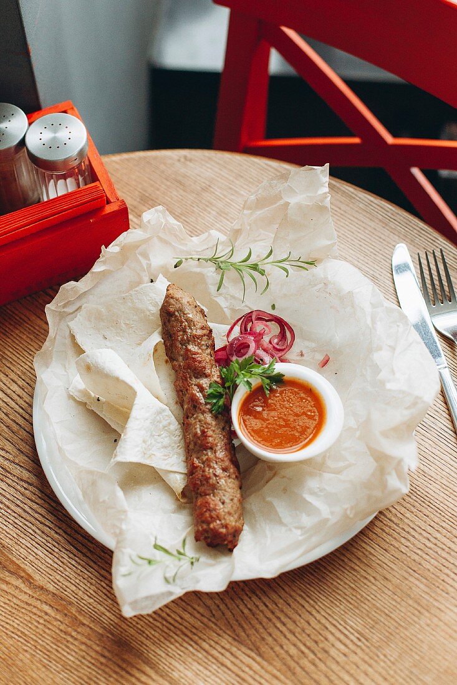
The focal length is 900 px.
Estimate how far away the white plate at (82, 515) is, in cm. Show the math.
Endpoints: (32, 399), (364, 528)
Real size ≈ 22.7 cm
Size in the image = sqrt((364 - 32)^2 + (528 - 399)^2) = 356 px
Distance from the camera = focal length * real size / size in the image = 900 * 22.7 / 356 = 57.4 cm
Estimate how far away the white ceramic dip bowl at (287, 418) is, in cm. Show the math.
Endpoints: (231, 412), (343, 412)
Real size ≈ 7.3 cm
Size in the image = 343 - 231 = 112 px
Distance from the camera = focal length * real size / size in the image = 900 * 7.3 / 112 = 58.7 cm
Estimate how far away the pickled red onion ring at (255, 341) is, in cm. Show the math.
Endpoints: (216, 349), (293, 345)
Real size ≈ 5.4 cm
Size in the image = sqrt((293 - 216)^2 + (349 - 345)^2) = 77 px
Distance from the camera = focal length * real size / size in the image = 900 * 5.4 / 77 = 63.1 cm
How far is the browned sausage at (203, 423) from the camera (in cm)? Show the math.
Endpoints: (181, 289), (225, 548)
Real size ≈ 16.9 cm
Size in the image = sqrt((225 - 181)^2 + (548 - 289)^2) = 263 px
Distance from the camera = focal length * real size / size in the image = 900 * 16.9 / 263 = 57.8 cm
